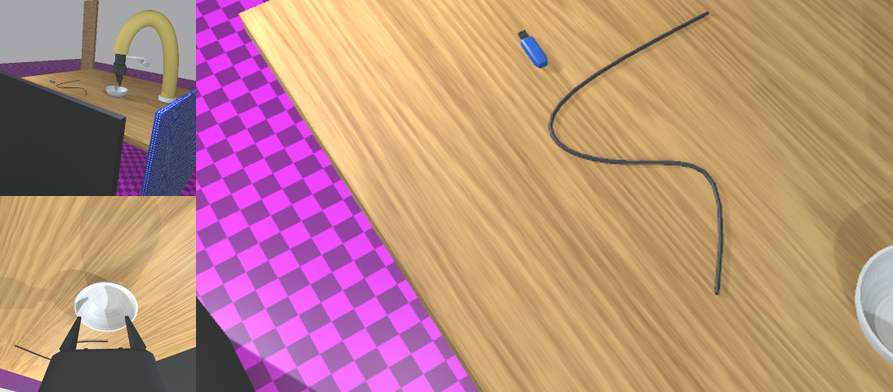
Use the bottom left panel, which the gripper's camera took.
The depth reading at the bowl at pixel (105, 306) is 22.2 centimeters.
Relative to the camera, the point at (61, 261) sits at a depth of 18.5 centimeters.
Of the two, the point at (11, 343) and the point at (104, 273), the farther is the point at (11, 343).
